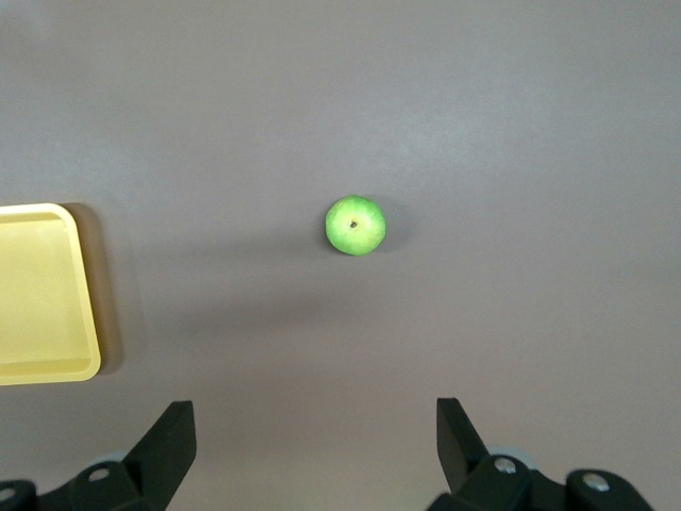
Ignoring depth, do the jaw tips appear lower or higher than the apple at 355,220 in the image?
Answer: lower
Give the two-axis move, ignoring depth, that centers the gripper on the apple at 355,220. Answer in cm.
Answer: right: 3.0 centimetres and up: 6.4 centimetres
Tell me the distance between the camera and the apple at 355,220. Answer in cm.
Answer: ~50.4 centimetres
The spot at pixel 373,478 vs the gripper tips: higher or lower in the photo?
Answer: lower
